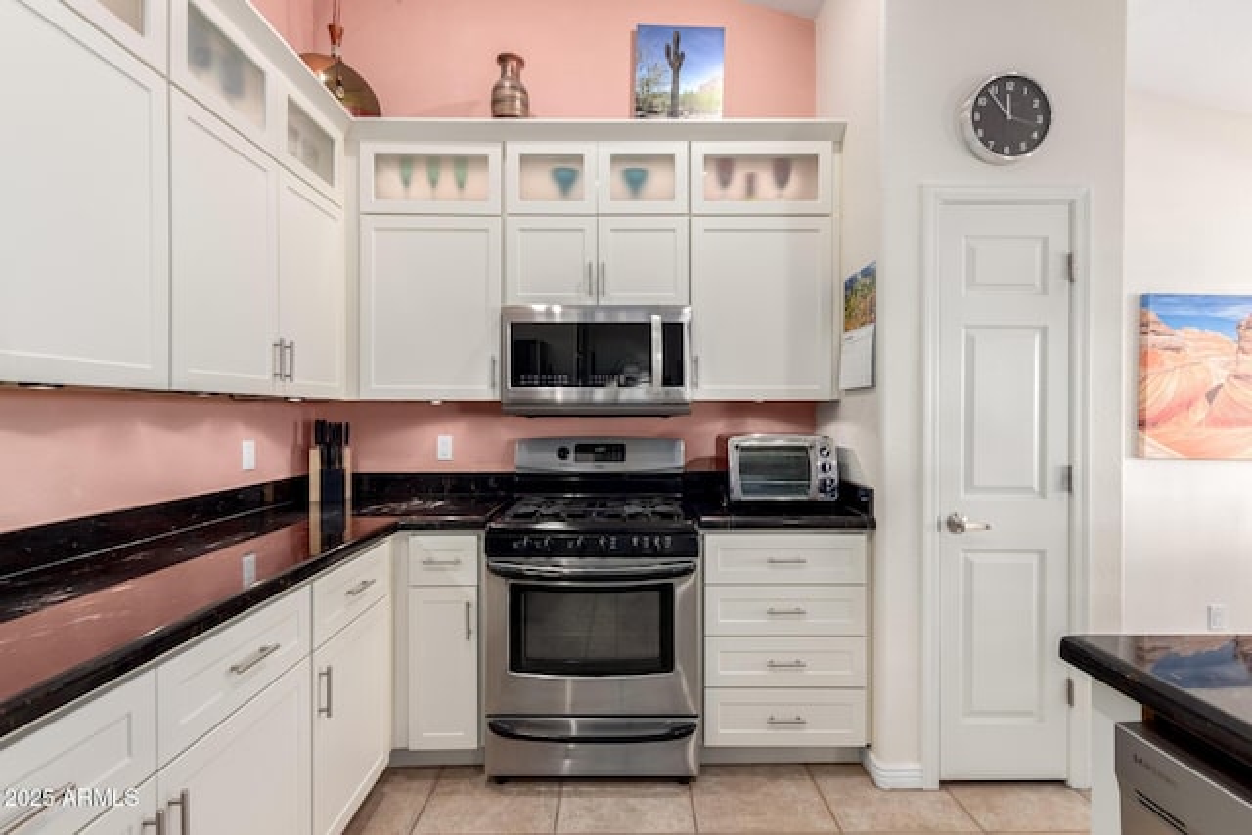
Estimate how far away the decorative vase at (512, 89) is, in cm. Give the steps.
Opposite edges: (510, 51), (510, 118)
Physical size ≈ 29.3 cm
Apparent size = 118 - 51 = 67 px
Focal length ≈ 630 px
Distance from the camera = focal length · physical size / apparent size = 630 · 29.3 / 67 = 275.5 cm
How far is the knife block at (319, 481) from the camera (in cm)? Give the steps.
Opposite edges: (345, 445), (345, 504)
Physical size ≈ 26.0 cm
Apparent size = 504 - 445 = 59 px
Distance from the camera = focal length · physical size / apparent size = 630 · 26.0 / 59 = 277.6 cm
